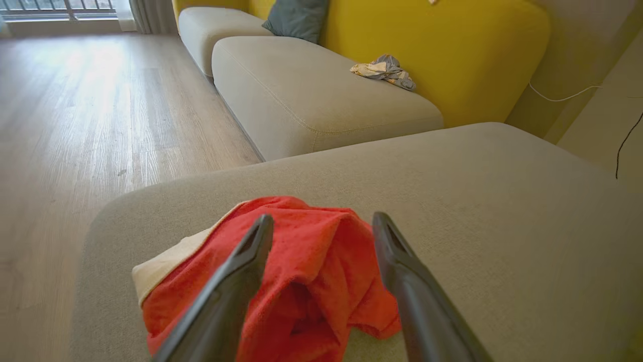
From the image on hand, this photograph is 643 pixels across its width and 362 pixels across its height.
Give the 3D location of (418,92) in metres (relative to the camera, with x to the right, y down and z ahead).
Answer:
(0.346, -0.315, 0.880)

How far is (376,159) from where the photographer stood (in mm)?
477

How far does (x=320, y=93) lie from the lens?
725 mm

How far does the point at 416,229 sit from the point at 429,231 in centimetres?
1.7

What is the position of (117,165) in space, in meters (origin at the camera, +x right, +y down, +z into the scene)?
(-0.771, -0.061, 0.920)

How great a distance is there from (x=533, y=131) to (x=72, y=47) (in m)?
3.11

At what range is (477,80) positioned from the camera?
728 mm

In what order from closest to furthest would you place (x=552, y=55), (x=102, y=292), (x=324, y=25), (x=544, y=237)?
(x=102, y=292) → (x=544, y=237) → (x=552, y=55) → (x=324, y=25)

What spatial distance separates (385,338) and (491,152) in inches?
19.80

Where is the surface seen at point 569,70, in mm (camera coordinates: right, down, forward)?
(774, -346, 736)

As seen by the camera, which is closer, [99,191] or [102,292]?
[102,292]

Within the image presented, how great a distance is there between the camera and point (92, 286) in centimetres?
26.0

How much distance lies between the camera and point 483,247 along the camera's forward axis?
1.087 feet

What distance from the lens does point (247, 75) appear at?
899 mm

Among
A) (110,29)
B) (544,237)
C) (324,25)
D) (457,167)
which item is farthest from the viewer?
(110,29)

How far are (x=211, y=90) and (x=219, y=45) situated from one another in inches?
15.56

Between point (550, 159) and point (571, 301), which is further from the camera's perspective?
point (550, 159)

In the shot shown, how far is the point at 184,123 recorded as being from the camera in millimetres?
1199

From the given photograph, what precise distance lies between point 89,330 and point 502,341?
40.5 centimetres

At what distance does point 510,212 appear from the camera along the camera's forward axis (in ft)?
1.29

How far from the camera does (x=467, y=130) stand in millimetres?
635

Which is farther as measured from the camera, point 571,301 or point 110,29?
point 110,29

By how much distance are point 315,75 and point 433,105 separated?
1.293 feet
